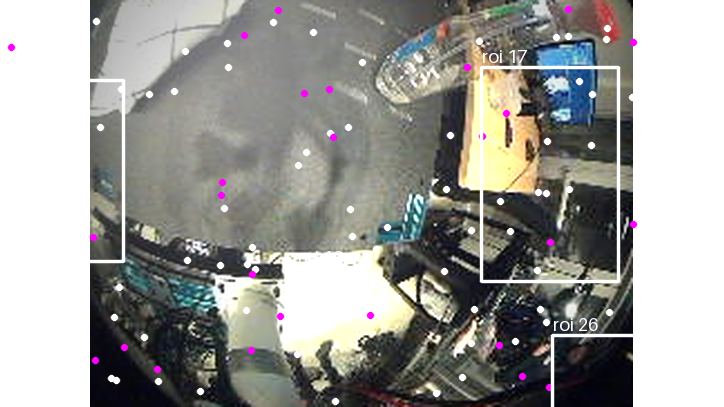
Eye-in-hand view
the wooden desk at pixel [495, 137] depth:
15.5 in.
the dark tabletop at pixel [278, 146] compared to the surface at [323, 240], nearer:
The dark tabletop at pixel [278, 146].
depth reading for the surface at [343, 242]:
9.3 in.
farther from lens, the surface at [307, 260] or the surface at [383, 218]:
The surface at [307, 260].
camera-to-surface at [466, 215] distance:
53.7 in.
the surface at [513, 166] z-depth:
20.9 in.
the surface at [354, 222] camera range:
9.3 in.
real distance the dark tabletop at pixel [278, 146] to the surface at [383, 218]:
6.9 in.
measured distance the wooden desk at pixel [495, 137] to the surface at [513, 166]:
10.6 in.
